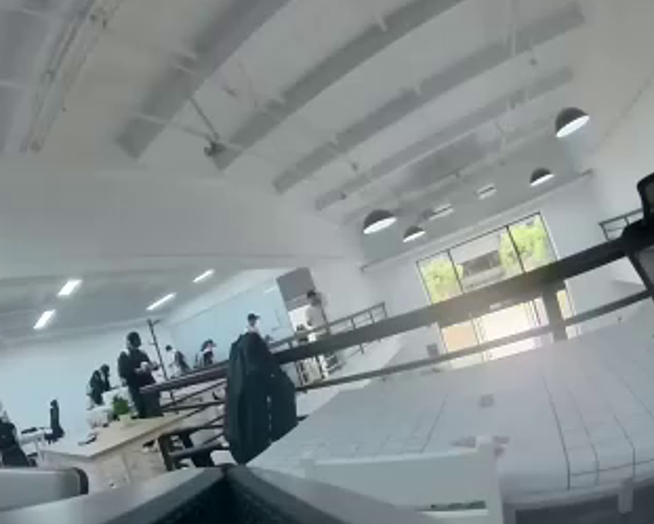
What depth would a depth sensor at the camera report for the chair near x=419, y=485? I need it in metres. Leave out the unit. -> 0.51
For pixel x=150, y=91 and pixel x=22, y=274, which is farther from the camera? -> pixel x=150, y=91
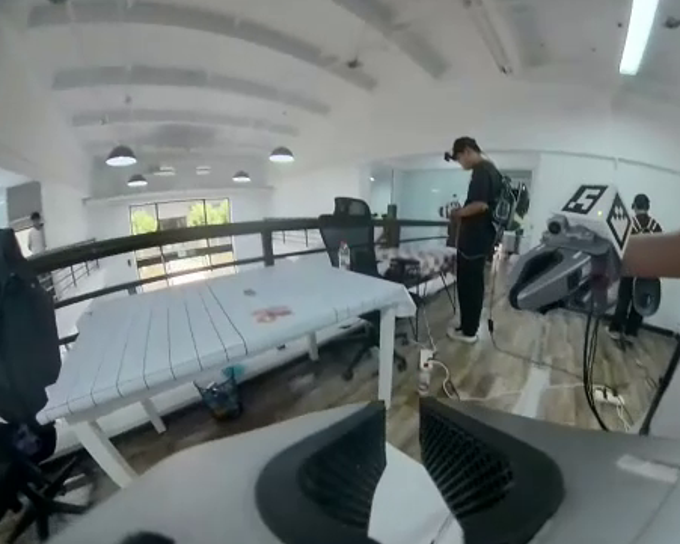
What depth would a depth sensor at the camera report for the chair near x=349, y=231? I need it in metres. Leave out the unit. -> 1.71
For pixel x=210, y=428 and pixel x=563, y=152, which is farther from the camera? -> pixel x=563, y=152
